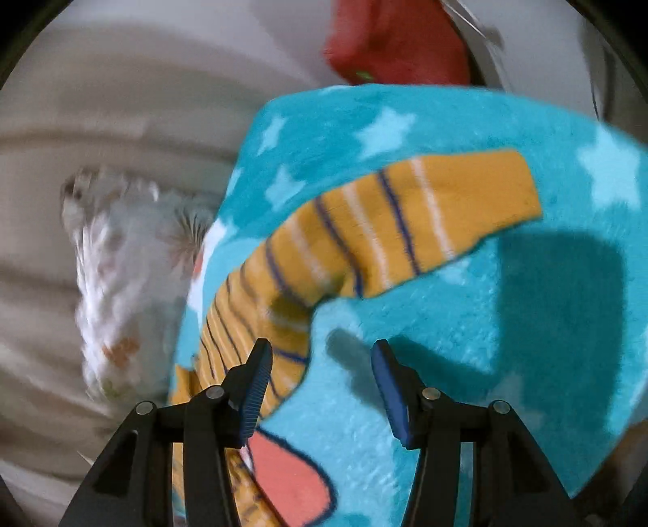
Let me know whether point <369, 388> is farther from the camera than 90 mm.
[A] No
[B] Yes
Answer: B
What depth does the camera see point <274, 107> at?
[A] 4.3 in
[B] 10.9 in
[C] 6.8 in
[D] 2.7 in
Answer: B
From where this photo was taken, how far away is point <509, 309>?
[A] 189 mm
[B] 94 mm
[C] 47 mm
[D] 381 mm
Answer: B
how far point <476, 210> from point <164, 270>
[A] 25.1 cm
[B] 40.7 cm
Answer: B
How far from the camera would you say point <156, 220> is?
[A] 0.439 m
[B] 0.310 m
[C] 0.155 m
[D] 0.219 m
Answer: B
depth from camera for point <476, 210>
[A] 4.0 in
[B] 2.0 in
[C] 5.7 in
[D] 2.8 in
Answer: A
